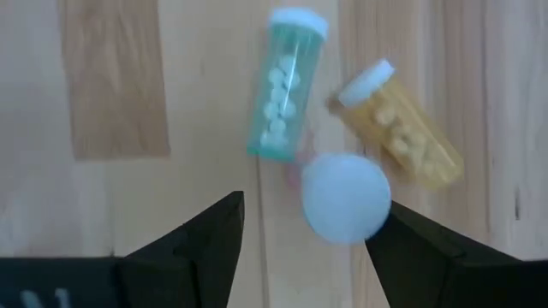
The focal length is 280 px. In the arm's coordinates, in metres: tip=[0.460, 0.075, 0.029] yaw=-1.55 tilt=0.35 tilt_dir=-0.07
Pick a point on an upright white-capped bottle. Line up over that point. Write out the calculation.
Upright white-capped bottle: at (344, 197)
Going straight down, the gripper lands at: (303, 202)
Error right in the picture ~ 0.008 m
Error up in the picture ~ 0.008 m
Picture right, in the arm's axes = (cos(yaw), sin(yaw)) = (cos(-1.55), sin(-1.55)) = (0.021, -1.000)
Picture up, in the arm's axes = (-sin(yaw), cos(yaw)) = (1.000, 0.021)
Move = error right * picture right + error up * picture up = 0.008 * (0.021, -1.000) + 0.008 * (1.000, 0.021) = (0.008, -0.008) m
Goal = tip + move = (0.460, 0.075) + (0.008, -0.008) = (0.468, 0.067) m
Distance to move = sqrt(0.008**2 + (-0.008)**2) = 0.011 m
Lined up to begin with (within 0.02 m)? 0.011 < 0.02, so yes
